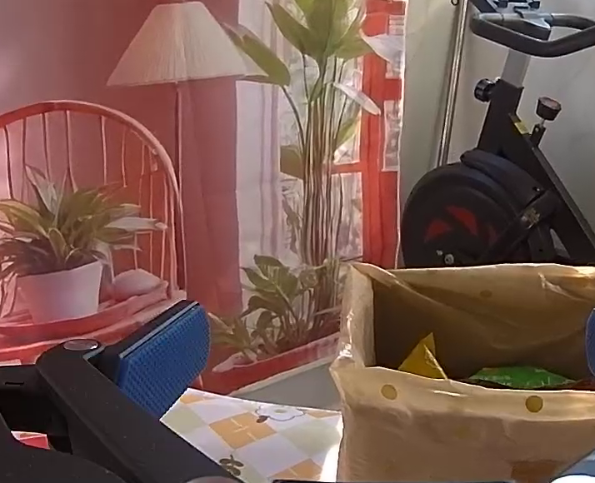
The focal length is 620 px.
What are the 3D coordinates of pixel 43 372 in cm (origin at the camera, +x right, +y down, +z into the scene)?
(-4.1, 2.2, 9.4)

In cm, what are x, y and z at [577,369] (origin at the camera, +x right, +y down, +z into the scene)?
(25.5, 12.6, 53.2)

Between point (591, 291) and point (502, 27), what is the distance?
0.70 meters

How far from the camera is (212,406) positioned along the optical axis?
706mm

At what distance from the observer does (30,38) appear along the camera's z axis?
754 mm

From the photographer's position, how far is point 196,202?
100.4 cm

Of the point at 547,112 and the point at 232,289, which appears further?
the point at 547,112

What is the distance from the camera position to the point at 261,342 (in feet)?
3.86

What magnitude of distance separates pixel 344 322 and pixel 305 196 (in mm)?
712

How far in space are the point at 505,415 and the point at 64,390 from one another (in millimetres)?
315

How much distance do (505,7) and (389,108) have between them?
33.7 centimetres

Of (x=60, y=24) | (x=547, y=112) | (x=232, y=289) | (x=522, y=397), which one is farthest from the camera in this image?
(x=547, y=112)

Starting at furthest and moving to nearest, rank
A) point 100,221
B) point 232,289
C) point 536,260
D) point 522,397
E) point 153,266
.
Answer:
point 536,260 → point 232,289 → point 153,266 → point 100,221 → point 522,397

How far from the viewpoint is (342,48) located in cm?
107.8

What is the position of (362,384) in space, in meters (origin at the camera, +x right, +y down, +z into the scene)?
(0.037, 0.087, 0.370)

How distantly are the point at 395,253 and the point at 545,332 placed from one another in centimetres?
79.9

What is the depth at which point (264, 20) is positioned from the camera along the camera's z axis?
37.88 inches

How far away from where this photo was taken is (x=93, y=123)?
853 millimetres

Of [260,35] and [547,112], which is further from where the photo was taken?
[547,112]

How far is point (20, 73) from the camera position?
0.76 metres

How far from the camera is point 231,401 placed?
0.72m

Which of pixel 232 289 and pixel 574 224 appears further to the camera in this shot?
pixel 574 224

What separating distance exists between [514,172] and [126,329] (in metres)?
0.88
